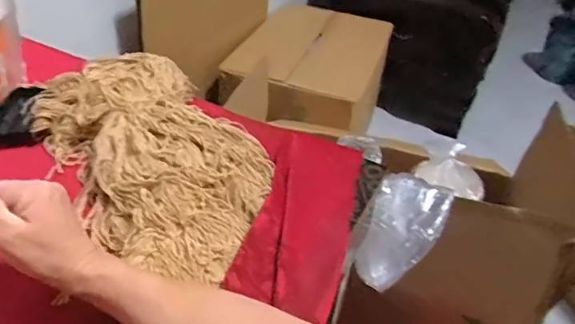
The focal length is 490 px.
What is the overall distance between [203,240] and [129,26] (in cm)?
89.5

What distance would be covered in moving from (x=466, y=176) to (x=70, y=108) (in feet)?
2.908

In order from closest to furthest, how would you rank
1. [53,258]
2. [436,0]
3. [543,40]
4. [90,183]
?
[53,258] → [90,183] → [436,0] → [543,40]

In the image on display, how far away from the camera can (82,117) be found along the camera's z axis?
2.017 feet

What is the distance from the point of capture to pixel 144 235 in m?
0.491

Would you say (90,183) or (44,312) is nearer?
(44,312)

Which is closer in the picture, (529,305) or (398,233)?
(398,233)

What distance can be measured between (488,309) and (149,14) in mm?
1306

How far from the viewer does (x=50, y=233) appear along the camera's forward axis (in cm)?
39.6

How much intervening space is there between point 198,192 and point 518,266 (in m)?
0.626

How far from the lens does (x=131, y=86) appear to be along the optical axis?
25.26 inches

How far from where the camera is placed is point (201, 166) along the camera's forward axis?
1.761 feet

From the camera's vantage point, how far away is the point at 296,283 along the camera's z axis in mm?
484

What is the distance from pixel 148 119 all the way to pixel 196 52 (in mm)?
1121

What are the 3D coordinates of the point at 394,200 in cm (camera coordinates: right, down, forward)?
(17.2, 6.1, 78.8)

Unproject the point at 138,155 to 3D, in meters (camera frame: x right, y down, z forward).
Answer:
(-0.167, -0.007, 0.551)

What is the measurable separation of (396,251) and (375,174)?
6.88 inches

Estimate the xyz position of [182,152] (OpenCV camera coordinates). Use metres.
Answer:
(-0.119, -0.010, 0.553)

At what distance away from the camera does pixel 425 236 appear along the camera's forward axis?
793mm

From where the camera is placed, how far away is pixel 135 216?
0.505 m

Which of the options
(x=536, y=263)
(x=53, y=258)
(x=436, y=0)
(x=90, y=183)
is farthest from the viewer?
(x=436, y=0)

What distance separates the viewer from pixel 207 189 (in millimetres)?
524

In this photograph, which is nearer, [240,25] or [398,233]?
[398,233]
